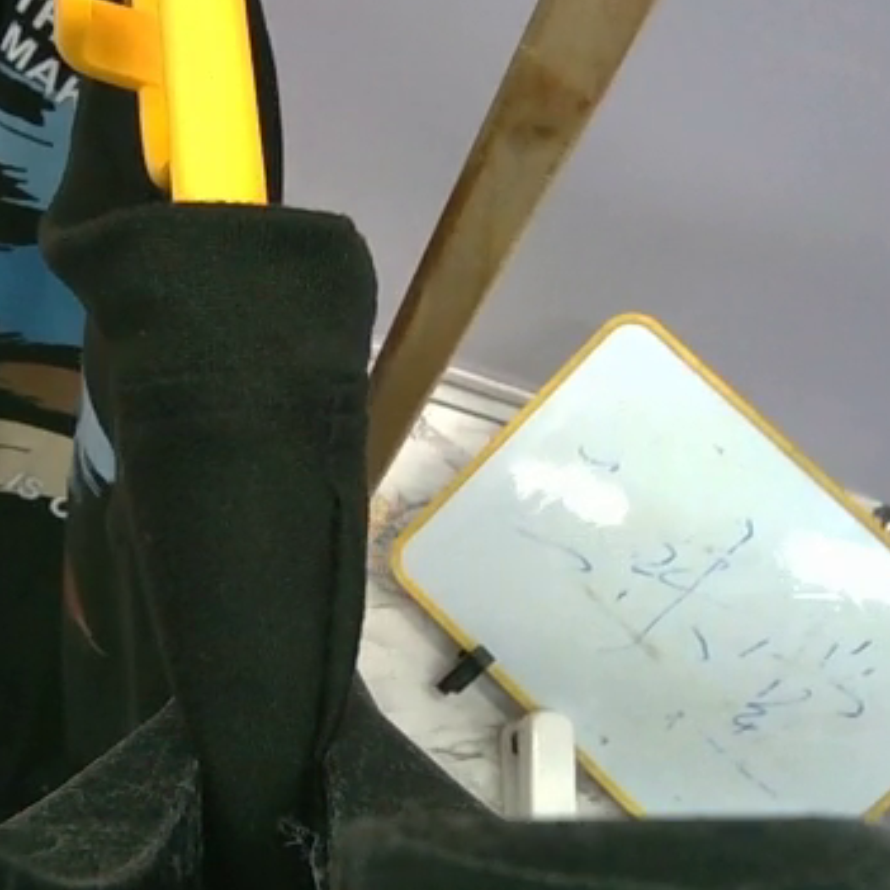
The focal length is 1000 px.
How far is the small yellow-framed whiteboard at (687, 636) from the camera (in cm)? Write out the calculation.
Actual span: about 20.6 cm
Edges: (579, 748), (835, 485)
Apparent span = sqrt((835 - 579)^2 + (748 - 485)^2) = 367 px
Depth = focal length * actual span / apparent span = 1000 * 20.6 / 367 = 56.1 cm
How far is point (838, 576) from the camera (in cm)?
55.0
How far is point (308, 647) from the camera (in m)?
0.103
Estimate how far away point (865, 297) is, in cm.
56.9
